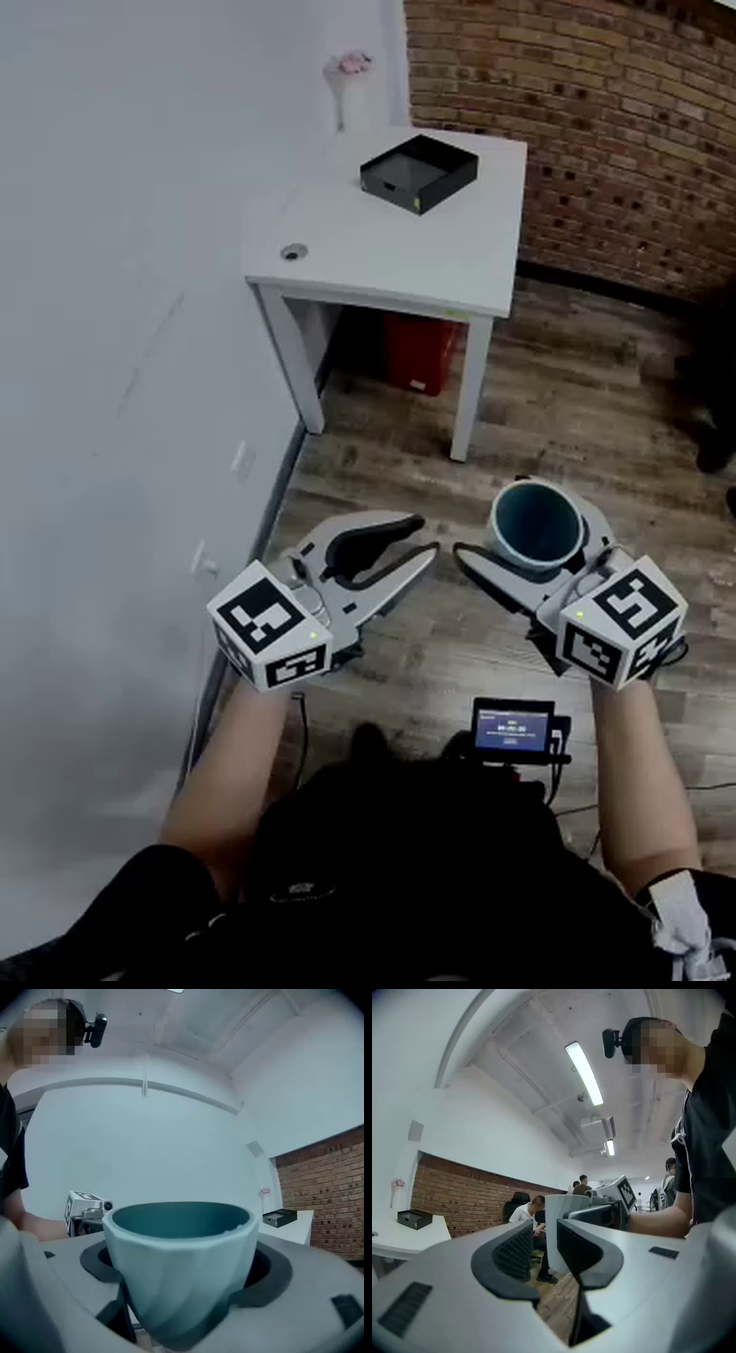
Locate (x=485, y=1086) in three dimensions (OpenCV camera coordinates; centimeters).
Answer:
(-110.5, -139.7, 128.8)

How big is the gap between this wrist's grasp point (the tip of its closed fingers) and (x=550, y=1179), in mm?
2619

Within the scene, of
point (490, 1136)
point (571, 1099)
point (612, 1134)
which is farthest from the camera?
point (612, 1134)

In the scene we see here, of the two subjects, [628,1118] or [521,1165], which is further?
[628,1118]

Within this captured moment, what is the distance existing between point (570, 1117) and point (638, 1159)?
11.072 feet

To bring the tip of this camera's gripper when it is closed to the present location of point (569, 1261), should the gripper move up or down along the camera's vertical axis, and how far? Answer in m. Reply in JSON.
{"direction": "down", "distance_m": 0.041}

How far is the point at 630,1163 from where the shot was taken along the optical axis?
3.94m

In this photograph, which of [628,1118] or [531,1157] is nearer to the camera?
[531,1157]

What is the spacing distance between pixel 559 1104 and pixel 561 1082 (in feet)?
1.96

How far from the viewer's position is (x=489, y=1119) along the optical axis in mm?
1392

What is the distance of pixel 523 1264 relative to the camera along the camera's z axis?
0.09m

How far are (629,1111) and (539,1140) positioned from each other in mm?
2472

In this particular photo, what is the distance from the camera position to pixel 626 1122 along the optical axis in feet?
8.84

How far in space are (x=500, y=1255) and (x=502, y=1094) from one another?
90.75 inches

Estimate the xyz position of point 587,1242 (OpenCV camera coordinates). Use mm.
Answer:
(26, 53, 70)

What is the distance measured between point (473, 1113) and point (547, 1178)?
197.7 centimetres

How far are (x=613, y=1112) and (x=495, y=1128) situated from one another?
2.77m

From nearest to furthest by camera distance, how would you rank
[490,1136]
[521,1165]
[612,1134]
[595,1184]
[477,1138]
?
[477,1138] < [490,1136] < [521,1165] < [612,1134] < [595,1184]

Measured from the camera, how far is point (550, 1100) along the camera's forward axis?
2.07 meters

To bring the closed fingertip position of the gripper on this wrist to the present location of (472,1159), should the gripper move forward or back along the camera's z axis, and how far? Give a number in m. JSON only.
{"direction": "forward", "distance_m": 1.078}

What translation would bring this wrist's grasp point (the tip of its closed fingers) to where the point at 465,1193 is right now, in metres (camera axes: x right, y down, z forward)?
(-1.188, 0.254, 1.057)

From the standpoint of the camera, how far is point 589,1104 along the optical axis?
87.64 inches

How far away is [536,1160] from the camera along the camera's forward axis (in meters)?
2.31

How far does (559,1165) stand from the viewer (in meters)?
3.20

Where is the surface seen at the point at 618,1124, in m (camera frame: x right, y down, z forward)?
(1.956, -1.382, 2.820)

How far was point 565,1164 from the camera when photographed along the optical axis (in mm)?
3524
